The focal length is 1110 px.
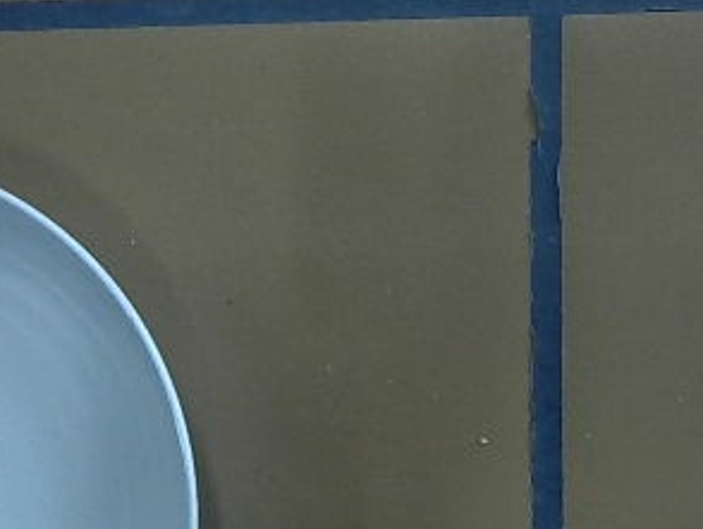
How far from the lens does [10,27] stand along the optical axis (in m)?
0.383

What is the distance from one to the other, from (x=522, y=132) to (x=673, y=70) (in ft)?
0.169

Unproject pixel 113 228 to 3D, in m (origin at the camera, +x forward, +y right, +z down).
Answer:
(0.373, -0.078, -0.012)

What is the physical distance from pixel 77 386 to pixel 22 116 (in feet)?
0.304

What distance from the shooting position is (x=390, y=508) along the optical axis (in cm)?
35.3

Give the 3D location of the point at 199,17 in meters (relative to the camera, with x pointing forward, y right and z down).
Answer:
(0.372, -0.050, -0.081)

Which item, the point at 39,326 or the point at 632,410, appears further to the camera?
the point at 39,326

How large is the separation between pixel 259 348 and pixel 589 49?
143 mm

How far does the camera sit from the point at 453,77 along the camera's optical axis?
1.170 feet

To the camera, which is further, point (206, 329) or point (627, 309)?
point (206, 329)

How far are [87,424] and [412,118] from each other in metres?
0.144

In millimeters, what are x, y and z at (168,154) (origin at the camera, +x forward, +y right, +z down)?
(371, -60, -36)

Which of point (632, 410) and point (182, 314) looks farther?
point (182, 314)

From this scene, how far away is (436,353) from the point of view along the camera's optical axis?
0.353m

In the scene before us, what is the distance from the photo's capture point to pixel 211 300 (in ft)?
1.202

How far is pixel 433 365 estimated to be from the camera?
35.3 centimetres

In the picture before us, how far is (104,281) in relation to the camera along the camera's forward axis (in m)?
0.347

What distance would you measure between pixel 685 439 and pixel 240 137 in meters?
0.173

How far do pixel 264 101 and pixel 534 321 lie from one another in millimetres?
114

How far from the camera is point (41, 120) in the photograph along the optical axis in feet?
1.245

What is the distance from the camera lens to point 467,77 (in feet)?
1.167
